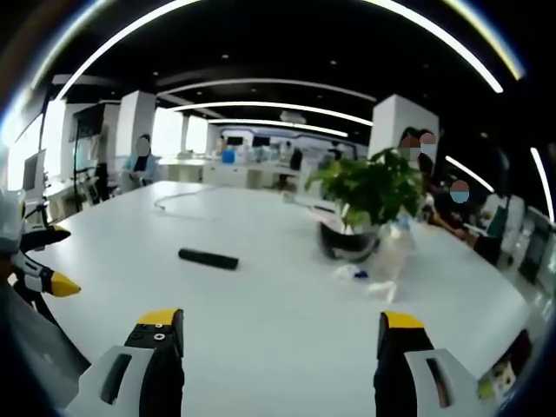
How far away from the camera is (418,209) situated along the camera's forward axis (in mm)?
408

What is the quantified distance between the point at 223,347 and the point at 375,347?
23.8 cm

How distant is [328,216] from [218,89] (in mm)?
4678

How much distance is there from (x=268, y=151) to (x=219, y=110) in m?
2.434

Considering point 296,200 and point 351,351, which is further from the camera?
point 296,200

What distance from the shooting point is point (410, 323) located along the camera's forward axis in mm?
72

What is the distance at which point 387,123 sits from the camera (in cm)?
245.9

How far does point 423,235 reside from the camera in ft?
2.562

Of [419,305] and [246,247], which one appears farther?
[246,247]

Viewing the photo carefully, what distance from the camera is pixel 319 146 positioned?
5.080 meters

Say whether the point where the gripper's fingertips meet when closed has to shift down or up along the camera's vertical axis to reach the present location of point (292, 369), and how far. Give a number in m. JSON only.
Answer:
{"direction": "down", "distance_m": 0.140}

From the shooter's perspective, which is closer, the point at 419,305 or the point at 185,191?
the point at 419,305

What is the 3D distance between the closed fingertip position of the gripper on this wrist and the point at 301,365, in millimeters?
155

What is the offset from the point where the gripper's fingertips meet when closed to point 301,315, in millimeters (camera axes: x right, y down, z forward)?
(25, 103, 159)

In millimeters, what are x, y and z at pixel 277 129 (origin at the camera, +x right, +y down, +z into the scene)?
(-74, -2880, 5095)

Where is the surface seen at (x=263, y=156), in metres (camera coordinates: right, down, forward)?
(-0.420, -1.725, 4.486)

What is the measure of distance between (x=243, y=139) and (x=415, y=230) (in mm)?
5309

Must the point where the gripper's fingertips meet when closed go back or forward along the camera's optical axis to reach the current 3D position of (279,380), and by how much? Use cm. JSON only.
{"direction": "forward", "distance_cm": 4.4}

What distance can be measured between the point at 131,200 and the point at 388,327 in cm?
106.2

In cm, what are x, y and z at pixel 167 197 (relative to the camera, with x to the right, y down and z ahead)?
(-58.3, -13.6, 81.4)

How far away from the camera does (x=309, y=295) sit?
0.337m

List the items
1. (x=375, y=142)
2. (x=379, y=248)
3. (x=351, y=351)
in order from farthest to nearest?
(x=375, y=142), (x=379, y=248), (x=351, y=351)

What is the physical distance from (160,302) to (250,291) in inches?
6.83

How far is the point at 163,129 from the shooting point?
12.848 ft

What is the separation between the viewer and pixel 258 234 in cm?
56.8

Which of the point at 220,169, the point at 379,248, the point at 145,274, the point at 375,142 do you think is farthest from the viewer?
the point at 375,142

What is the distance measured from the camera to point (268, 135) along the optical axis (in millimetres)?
5171
